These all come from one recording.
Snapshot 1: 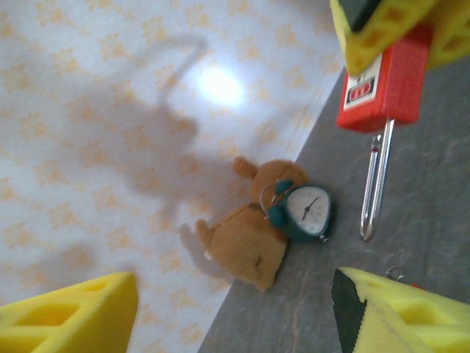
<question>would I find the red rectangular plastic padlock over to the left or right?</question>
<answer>right</answer>
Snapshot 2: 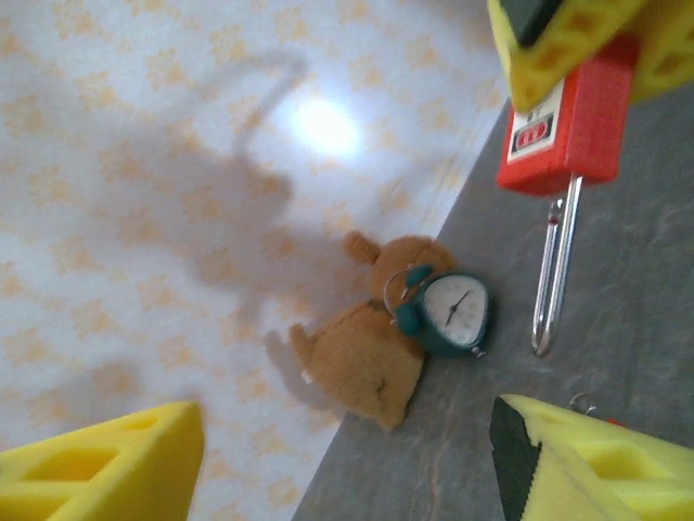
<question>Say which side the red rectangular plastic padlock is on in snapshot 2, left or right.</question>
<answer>right</answer>
